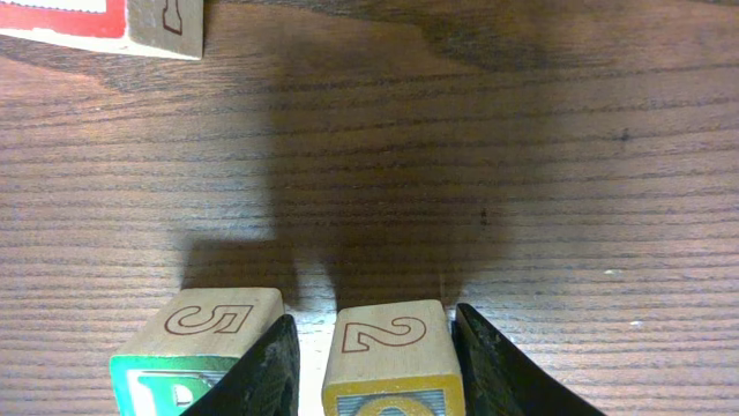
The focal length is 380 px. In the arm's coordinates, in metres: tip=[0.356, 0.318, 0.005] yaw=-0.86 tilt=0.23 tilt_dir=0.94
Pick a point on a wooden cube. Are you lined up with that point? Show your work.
Wooden cube: pixel (394, 364)
Going straight down, the gripper lands at: (364, 343)
Gap right in the picture ≈ 0.007 m
Gap up in the picture ≈ 0.006 m, after correcting for the viewing angle (in raw pixels, the point is below the landing spot)
Picture right, in the arm's axes = (cos(yaw), sin(yaw)) = (cos(-0.86), sin(-0.86)) = (0.652, -0.758)
Picture up, in the arm's axes = (-sin(yaw), cos(yaw)) = (0.758, 0.652)
Move = gap right * picture right + gap up * picture up = 0.007 * (0.652, -0.758) + 0.006 * (0.758, 0.652) = (0.009, -0.001) m
New position = tip + move = (0.356, 0.318) + (0.009, -0.001) = (0.365, 0.317) m
Distance to move = sqrt(0.009^2 + (-0.001)^2) = 0.009 m
Lined up (within 0.02 m)? 0.009 < 0.02, so yes
